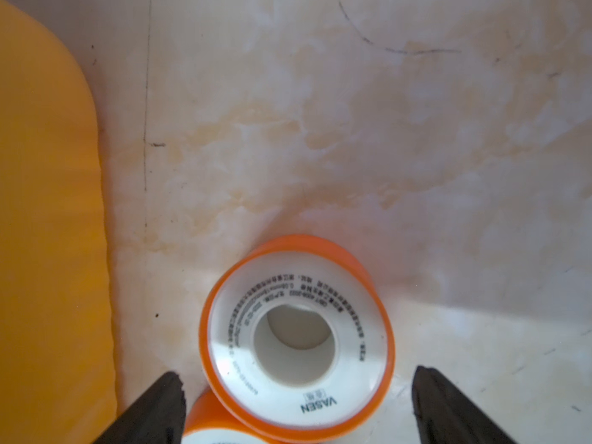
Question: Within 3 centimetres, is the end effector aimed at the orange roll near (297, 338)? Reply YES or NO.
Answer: YES

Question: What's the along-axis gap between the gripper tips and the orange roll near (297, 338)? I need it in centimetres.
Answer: Close to 3 centimetres.

